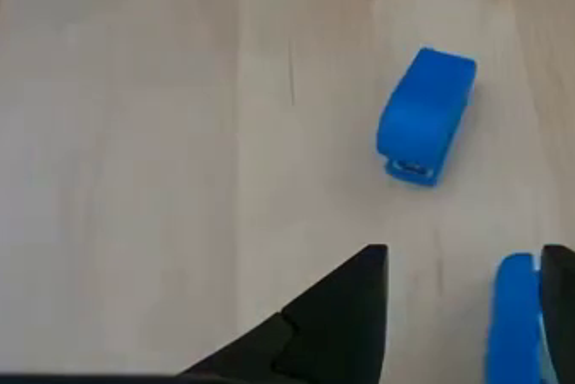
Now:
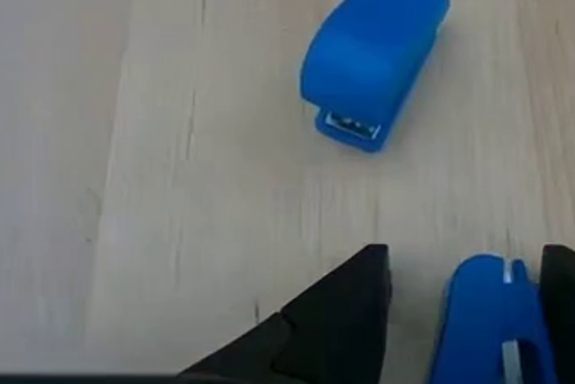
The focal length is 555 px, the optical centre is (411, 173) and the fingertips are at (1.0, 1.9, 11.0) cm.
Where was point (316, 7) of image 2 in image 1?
[377, 82]
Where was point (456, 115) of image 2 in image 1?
[489, 153]
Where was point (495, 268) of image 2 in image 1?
[527, 261]
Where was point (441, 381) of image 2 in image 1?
[495, 343]
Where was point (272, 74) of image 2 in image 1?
[349, 137]
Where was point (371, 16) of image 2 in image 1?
[420, 88]
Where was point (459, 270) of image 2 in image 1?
[502, 265]
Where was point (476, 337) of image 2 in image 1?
[517, 311]
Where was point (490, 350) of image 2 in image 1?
[527, 319]
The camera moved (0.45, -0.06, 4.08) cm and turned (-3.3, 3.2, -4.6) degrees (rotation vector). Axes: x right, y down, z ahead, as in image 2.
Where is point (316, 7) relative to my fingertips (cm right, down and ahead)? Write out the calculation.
In image 1: (377, 82)
Lens distortion: small
With the camera's turn undone = (377, 82) rotated by (3.3, -3.2, 4.6) degrees = (354, 45)
Shift in x = 354 - 316 = 38 px
Pixels from centre = 354 - 411 = -57 px
Depth = (focal length · move right - pixels from centre · move ahead) / shift = (555 · 0.45 - (-57) · 4.08) / 38 = (249.75 - (-232.56)) / 38 = 482.31 / 38 = 12.7 cm
Right of the camera = (x - centre x) · depth / focal length = (316 - 411) · 12.7 / 555 = -2.2 cm
Down from the camera = (y - centre y) · depth / focal length = (7 - 173) · 12.7 / 555 = -3.8 cm
From the fingertips = (right, down, depth) - fingertips = (-2.2, -3.8, 12.7) - (1.0, 1.9, 11.0) = (-3.2, -5.7, 1.7) cm
Between the fingers? no
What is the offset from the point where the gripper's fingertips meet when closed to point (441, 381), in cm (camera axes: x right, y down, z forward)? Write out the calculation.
In image 1: (495, 343)
Lens distortion: small
With the camera's turn undone = (495, 343) rotated by (3.3, -3.2, 4.6) degrees = (450, 312)
Shift in y = 312 - 381 = -69 px
Pixels from centre = 312 - 173 = 139 px
Depth = (focal length · move down - pixels from centre · move ahead) / shift = (555 · (-0.06) - 139 · 4.08) / (-69) = (-33.3 - 567.12) / (-69) = -600.42 / (-69) = 8.7 cm
Right of the camera = (x - centre x) · depth / focal length = (441 - 411) · 8.7 / 555 = 0.5 cm
Down from the camera = (y - centre y) · depth / focal length = (381 - 173) · 8.7 / 555 = 3.3 cm
From the fingertips = (right, down, depth) - fingertips = (0.5, 3.3, 8.7) - (1.0, 1.9, 11.0) = (-0.5, 1.4, -2.3) cm
Between the fingers? maybe
